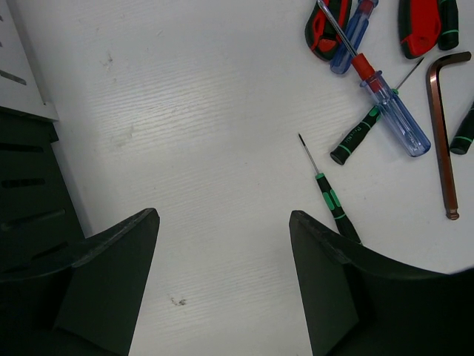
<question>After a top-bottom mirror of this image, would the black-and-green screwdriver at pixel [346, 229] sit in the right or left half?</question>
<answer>right</answer>
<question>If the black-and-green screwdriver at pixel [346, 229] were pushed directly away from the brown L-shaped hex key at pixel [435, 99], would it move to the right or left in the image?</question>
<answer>left</answer>
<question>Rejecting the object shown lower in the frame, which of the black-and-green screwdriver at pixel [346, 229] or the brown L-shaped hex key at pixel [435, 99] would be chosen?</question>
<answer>the brown L-shaped hex key</answer>
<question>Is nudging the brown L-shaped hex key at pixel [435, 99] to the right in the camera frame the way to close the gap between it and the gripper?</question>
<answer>no</answer>
